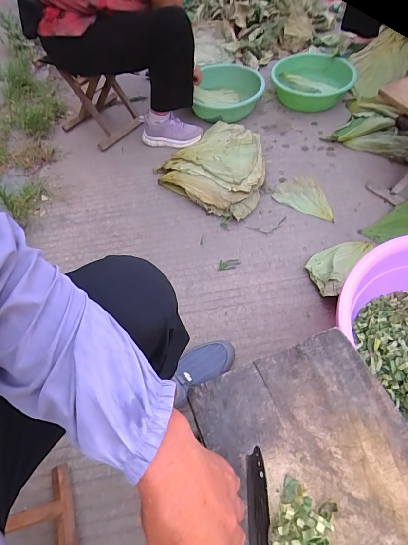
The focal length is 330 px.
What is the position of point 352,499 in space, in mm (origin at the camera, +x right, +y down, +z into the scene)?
(200, 305, 446)

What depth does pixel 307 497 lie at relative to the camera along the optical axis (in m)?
0.447

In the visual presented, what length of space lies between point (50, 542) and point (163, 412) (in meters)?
0.632

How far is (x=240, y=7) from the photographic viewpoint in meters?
1.707

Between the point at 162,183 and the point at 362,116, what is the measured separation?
2.685 feet

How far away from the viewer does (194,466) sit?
28.1cm

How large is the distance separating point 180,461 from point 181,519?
42 mm

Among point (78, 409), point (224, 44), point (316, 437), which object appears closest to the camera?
point (78, 409)

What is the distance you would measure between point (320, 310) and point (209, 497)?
0.691 meters

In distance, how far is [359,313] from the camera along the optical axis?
33.07 inches

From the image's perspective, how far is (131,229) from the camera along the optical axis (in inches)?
42.77

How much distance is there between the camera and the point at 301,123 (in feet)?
4.483

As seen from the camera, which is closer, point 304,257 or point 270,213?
point 304,257

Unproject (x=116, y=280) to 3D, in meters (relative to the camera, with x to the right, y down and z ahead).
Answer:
(-0.107, 0.009, 0.403)

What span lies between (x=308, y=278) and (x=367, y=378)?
0.449 m

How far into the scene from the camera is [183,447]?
281 mm

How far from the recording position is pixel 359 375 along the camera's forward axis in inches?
21.23

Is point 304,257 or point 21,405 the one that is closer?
point 21,405

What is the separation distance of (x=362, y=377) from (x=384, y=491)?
0.510ft

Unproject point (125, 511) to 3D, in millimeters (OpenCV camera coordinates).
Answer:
(-162, 493, 684)

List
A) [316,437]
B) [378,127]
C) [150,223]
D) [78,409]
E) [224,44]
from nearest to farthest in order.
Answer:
[78,409]
[316,437]
[150,223]
[378,127]
[224,44]

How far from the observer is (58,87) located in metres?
1.740
